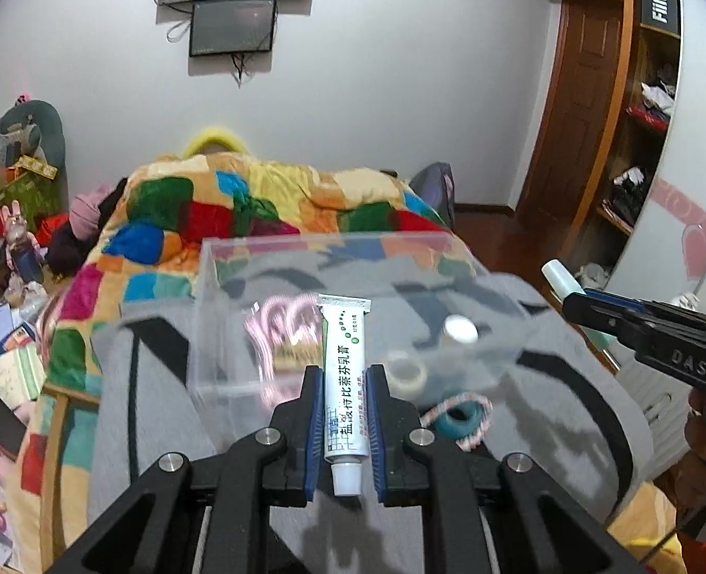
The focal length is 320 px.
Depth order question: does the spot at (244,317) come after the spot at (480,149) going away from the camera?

no

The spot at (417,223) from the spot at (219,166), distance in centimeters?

A straight line from the spot at (417,223) to the spot at (219,166) would be 53.0 centimetres long.

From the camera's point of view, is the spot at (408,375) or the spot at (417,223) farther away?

Of the spot at (417,223) and the spot at (408,375), the one farther from the camera is the spot at (417,223).

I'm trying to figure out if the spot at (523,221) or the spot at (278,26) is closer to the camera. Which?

Between the spot at (523,221) and the spot at (278,26), the one closer to the camera is the spot at (278,26).

